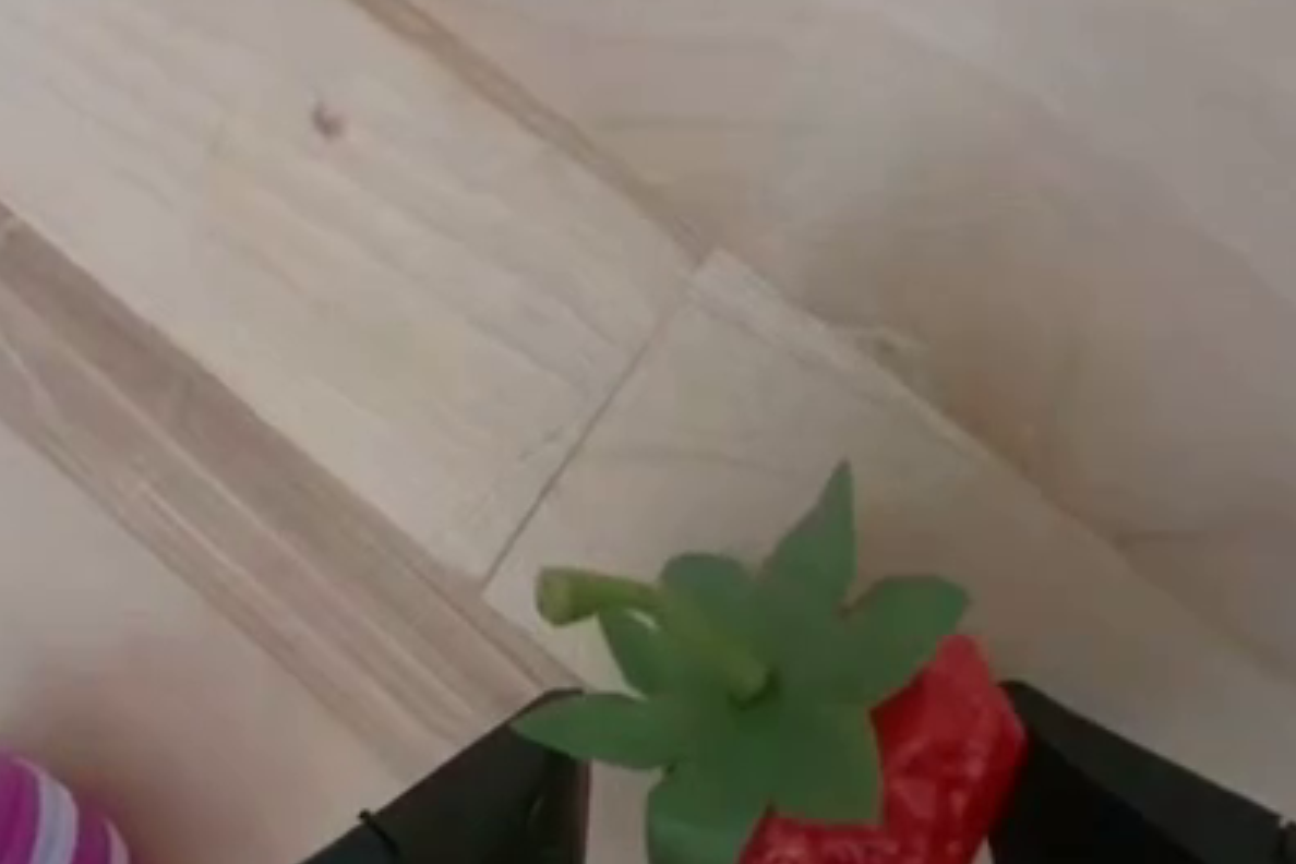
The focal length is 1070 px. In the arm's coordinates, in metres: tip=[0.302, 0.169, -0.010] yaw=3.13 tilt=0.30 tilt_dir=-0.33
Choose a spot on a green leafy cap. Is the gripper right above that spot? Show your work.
Green leafy cap: at (757, 662)
Where the gripper would land: (782, 730)
Offset right in the picture ≈ 0.002 m
Offset up in the picture ≈ 0.016 m
Picture right, in the arm's axes = (cos(yaw), sin(yaw)) = (cos(3.13), sin(3.13)) = (-1.000, 0.012)
Picture up, in the arm's axes = (-sin(yaw), cos(yaw)) = (-0.012, -1.000)
Move = offset right × picture right + offset up × picture up = 0.002 × (-1.000, 0.012) + 0.016 × (-0.012, -1.000) = (-0.002, -0.016) m
Goal = tip + move = (0.302, 0.169) + (-0.002, -0.016) = (0.300, 0.153) m
Distance to move = √((-0.002)² + (-0.016)²) = 0.016 m
Lined up (within 0.02 m)? 0.016 < 0.02, so yes
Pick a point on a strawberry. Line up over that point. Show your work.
Strawberry: at (816, 718)
Where the gripper would land: (782, 730)
Offset right in the picture ≈ 0.007 m
Offset up in the picture ≈ 0.013 m
Picture right, in the arm's axes = (cos(yaw), sin(yaw)) = (cos(3.13), sin(3.13)) = (-1.000, 0.012)
Picture up, in the arm's axes = (-sin(yaw), cos(yaw)) = (-0.012, -1.000)
Move = offset right × picture right + offset up × picture up = 0.007 × (-1.000, 0.012) + 0.013 × (-0.012, -1.000) = (-0.007, -0.013) m
Goal = tip + move = (0.302, 0.169) + (-0.007, -0.013) = (0.295, 0.156) m
Distance to move = √((-0.007)² + (-0.013)²) = 0.015 m
Lined up before moving (within 0.02 m)? 0.015 < 0.02, so yes
